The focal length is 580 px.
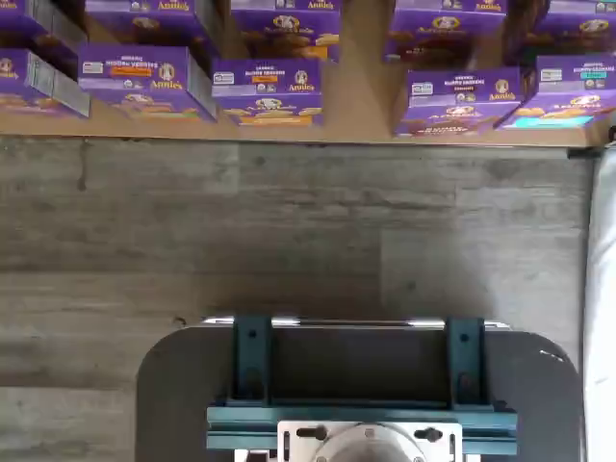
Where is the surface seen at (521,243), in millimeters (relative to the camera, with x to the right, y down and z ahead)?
(345, 4, 981)

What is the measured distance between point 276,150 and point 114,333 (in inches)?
16.63

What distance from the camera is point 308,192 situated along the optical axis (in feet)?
3.26

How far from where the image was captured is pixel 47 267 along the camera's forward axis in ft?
3.31

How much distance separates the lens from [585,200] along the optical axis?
975 millimetres

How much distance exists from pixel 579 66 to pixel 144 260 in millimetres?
727

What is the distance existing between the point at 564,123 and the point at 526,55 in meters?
0.12

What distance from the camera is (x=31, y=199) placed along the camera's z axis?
1.01 meters

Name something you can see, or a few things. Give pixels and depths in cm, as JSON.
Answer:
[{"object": "teal-bracketed mount", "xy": [361, 416], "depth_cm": 59.3}]

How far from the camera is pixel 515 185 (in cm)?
97.9

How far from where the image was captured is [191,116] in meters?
0.89

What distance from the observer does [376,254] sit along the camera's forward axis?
0.99 metres

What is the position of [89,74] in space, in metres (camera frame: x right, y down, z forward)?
(-0.280, -0.207, 0.724)

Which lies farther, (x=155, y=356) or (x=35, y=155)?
(x=35, y=155)

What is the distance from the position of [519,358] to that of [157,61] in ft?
1.82

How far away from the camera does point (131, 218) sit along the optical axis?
3.295ft

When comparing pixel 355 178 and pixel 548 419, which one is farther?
pixel 355 178

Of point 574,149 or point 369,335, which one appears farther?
point 574,149
